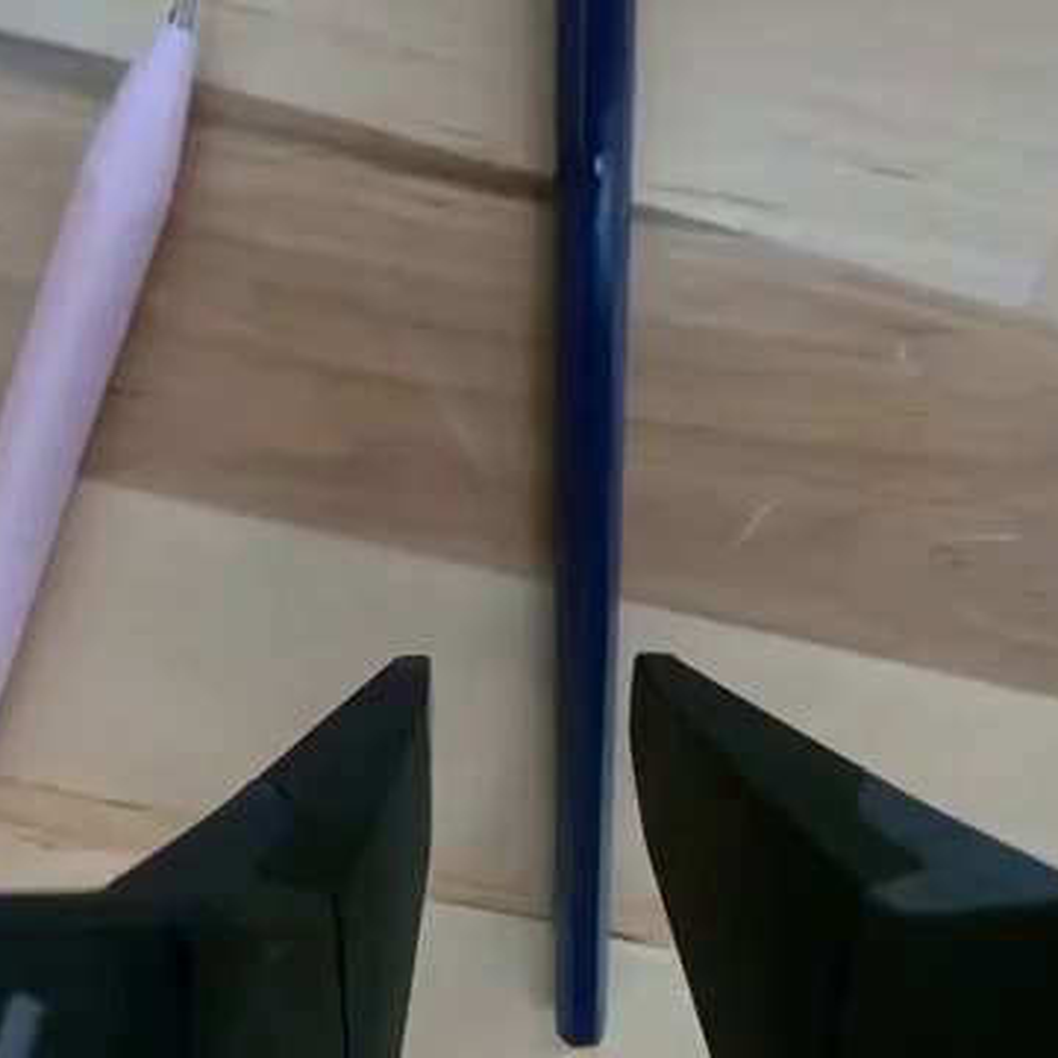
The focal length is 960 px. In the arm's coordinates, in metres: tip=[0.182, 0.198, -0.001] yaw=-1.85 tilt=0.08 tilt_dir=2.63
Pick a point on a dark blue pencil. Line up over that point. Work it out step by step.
Dark blue pencil: at (583, 501)
Where the gripper would land: (539, 636)
Offset right in the picture ≈ 0.004 m
Offset up in the picture ≈ 0.019 m
Picture right, in the arm's axes = (cos(yaw), sin(yaw)) = (cos(-1.85), sin(-1.85)) = (-0.276, -0.961)
Picture up, in the arm's axes = (-sin(yaw), cos(yaw)) = (0.961, -0.276)
Move = offset right * picture right + offset up * picture up = 0.004 * (-0.276, -0.961) + 0.019 * (0.961, -0.276) = (0.017, -0.009) m
New position = tip + move = (0.182, 0.198) + (0.017, -0.009) = (0.199, 0.189) m
Distance to move = sqrt(0.017^2 + (-0.009)^2) = 0.019 m
Lined up before moving (within 0.02 m)? 0.019 < 0.02, so yes
